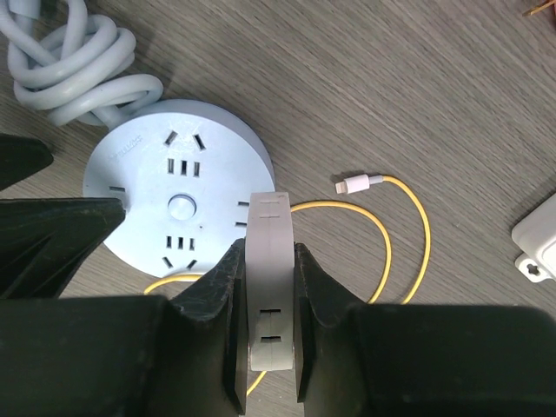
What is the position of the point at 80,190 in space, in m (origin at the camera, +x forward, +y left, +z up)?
(0.204, 0.120, 0.011)

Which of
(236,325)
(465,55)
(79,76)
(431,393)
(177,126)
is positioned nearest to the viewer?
(431,393)

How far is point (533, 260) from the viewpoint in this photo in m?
0.217

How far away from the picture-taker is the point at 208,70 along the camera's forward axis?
179 millimetres

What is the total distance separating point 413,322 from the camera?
0.033m

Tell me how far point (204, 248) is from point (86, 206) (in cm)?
6.5

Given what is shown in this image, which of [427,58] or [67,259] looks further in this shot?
[427,58]

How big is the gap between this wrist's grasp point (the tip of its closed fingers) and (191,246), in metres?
0.062

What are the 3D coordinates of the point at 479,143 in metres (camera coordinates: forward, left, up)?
(0.202, -0.120, 0.039)

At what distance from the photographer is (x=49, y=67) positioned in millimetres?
139

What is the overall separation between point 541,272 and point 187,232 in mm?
245

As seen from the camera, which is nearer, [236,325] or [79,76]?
[236,325]

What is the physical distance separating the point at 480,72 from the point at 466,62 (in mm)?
11

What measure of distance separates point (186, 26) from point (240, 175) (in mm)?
79

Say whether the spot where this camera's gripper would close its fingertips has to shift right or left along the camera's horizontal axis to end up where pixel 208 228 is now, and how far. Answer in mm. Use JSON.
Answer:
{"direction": "left", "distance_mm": 36}

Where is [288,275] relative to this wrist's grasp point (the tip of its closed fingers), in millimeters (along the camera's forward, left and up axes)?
(-36, -6, -4)

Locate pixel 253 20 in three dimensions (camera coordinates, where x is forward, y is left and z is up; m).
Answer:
(0.170, 0.013, 0.094)

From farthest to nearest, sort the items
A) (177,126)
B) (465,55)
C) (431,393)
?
(465,55), (177,126), (431,393)

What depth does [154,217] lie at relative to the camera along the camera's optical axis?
0.591 ft

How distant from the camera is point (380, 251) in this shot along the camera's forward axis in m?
0.233

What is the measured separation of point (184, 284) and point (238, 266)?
140 millimetres

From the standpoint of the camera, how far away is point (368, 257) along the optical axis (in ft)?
0.768

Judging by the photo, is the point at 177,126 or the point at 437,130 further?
the point at 437,130

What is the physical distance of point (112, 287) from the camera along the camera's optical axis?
0.774 feet

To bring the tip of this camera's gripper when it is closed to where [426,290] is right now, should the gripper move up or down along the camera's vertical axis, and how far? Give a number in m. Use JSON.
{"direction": "down", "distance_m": 0.043}

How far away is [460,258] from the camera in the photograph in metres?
0.238

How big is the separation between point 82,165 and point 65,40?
7.4 cm
